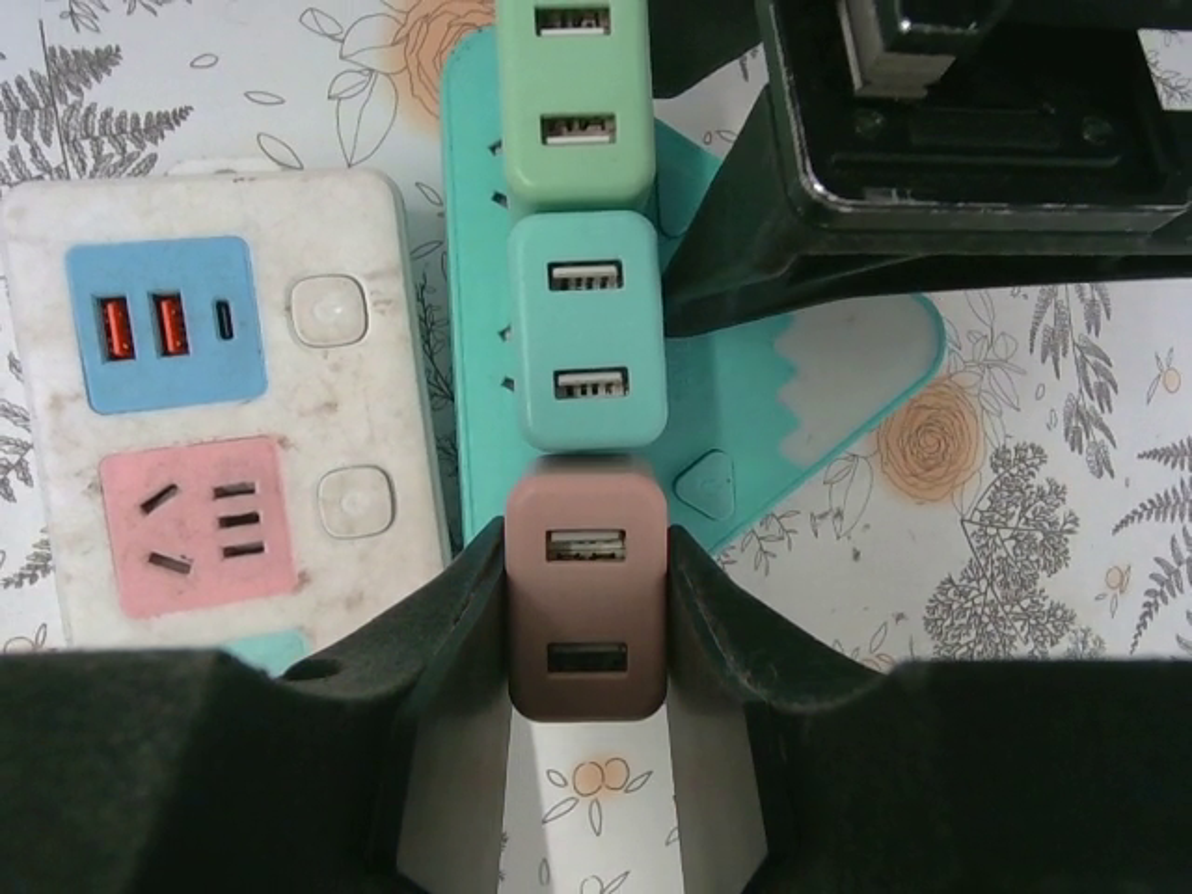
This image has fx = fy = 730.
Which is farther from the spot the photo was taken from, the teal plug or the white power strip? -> the white power strip
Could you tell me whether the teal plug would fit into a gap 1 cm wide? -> no
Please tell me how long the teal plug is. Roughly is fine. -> approx. 4 cm
